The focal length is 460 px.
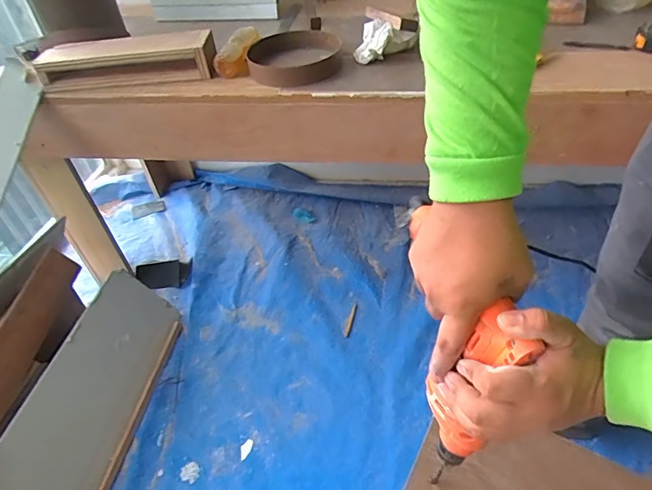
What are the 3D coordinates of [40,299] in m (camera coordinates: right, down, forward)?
(-0.653, 0.125, 1.047)

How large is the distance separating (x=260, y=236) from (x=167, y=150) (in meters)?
0.575

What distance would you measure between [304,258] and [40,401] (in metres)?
0.762

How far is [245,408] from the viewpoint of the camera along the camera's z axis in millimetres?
1076

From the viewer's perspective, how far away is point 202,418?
106.2cm

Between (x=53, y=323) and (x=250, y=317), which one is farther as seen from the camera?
(x=250, y=317)

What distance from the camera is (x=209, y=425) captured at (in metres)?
1.052

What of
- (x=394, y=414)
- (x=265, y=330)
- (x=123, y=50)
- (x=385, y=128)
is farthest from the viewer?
(x=265, y=330)

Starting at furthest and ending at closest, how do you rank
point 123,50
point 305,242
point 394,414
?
point 305,242, point 394,414, point 123,50

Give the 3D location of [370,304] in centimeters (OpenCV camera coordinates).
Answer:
(12.2, 16.5, 126.1)

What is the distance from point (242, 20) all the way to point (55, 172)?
597mm

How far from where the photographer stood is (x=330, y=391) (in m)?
1.089

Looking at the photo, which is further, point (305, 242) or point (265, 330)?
point (305, 242)

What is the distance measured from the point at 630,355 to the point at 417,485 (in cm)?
27.1

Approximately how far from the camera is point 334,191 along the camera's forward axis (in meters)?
1.653

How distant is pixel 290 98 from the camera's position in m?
0.859

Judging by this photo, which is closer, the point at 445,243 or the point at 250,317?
the point at 445,243

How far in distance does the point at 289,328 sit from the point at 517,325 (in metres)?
0.928

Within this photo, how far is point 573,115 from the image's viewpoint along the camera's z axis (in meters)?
0.802

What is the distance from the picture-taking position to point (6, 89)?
92.4 centimetres

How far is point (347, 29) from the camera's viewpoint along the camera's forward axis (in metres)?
1.038

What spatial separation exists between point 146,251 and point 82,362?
1.824 ft

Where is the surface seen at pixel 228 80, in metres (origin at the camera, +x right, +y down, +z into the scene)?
(-0.194, -0.324, 0.905)
